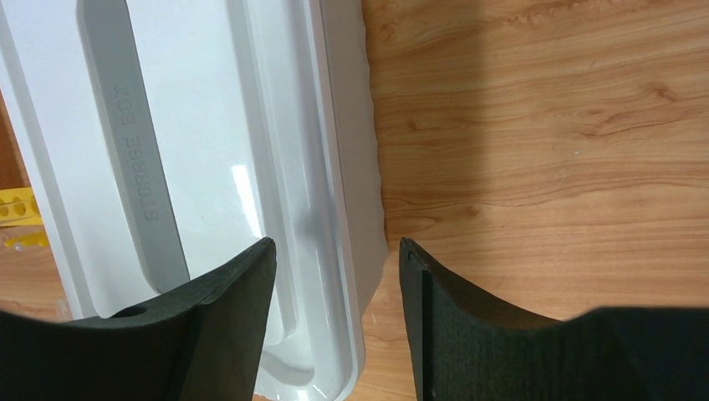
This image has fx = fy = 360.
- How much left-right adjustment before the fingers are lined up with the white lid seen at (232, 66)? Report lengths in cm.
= left 4.6
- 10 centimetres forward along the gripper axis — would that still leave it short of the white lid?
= no
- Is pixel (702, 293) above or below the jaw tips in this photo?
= below
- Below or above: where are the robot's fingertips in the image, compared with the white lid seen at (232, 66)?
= below
